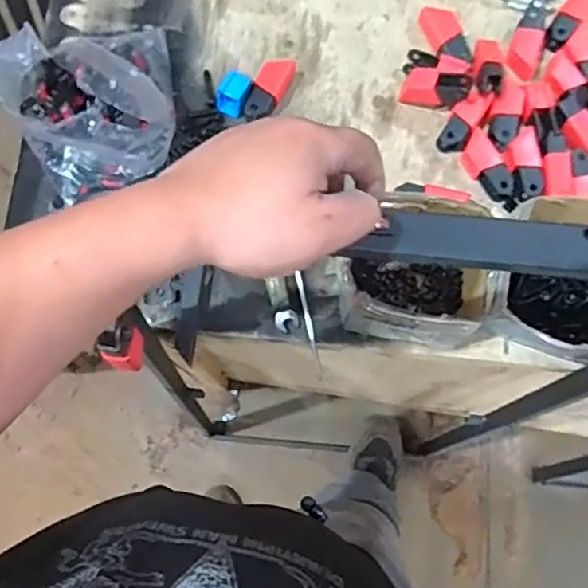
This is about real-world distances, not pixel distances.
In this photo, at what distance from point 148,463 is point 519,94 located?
3.556 ft

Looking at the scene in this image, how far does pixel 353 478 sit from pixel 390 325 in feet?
2.396

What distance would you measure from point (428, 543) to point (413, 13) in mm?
1092

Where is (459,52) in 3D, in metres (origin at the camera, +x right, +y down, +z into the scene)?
(0.205, -0.298, 0.775)

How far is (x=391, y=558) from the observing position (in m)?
0.718

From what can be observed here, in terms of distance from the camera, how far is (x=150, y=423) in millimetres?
1415

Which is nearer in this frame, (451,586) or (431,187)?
(431,187)

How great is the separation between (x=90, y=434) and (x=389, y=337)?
39.26 inches

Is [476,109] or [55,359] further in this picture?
[476,109]

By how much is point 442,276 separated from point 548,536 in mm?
957

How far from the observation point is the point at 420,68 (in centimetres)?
74.9

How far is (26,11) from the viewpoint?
932 millimetres

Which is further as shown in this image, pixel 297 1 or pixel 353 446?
pixel 353 446

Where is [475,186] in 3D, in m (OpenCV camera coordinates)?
(0.216, -0.128, 0.738)

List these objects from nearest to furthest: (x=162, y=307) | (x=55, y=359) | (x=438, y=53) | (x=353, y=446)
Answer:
(x=55, y=359)
(x=162, y=307)
(x=438, y=53)
(x=353, y=446)

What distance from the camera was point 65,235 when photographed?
0.284 m

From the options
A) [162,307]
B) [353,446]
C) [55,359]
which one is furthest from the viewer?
[353,446]

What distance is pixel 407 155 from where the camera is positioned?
0.755 m

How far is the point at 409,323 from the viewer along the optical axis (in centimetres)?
62.4

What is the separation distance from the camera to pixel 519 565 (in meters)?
1.363

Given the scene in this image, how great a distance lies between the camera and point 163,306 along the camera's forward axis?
687 millimetres

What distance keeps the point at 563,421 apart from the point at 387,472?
0.439 meters

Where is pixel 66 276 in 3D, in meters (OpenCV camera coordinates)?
(-0.106, -0.008, 0.281)
